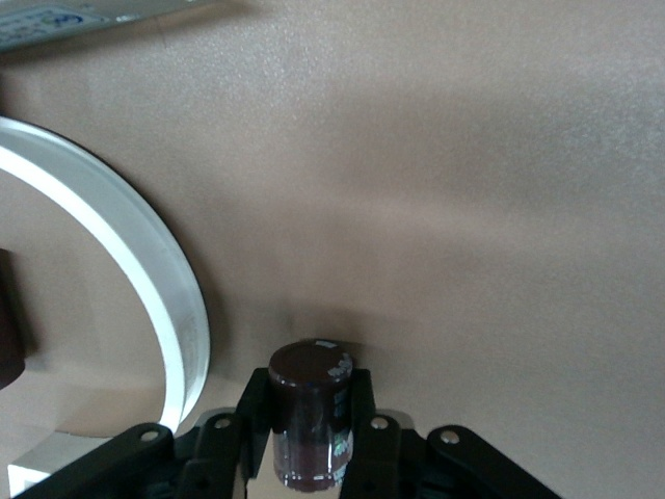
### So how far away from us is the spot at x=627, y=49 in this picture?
11 cm.

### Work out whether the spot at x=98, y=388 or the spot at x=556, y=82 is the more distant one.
The spot at x=98, y=388.

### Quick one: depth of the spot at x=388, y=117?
13 cm.

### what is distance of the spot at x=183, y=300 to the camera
15 cm.

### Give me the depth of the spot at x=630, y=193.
12 cm.

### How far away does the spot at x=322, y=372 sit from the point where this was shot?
14 cm.

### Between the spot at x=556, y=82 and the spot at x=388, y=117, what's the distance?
5 cm.

